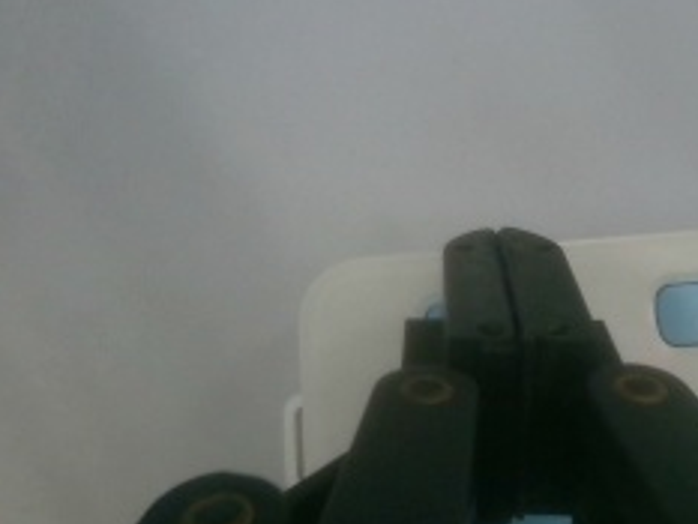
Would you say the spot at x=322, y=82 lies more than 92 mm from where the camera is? yes
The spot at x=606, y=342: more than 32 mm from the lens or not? yes
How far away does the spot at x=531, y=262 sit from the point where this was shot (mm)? 91 mm
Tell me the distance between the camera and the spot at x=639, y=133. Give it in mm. 148 mm
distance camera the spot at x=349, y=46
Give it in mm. 161 mm
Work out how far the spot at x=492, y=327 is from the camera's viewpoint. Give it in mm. 79 mm
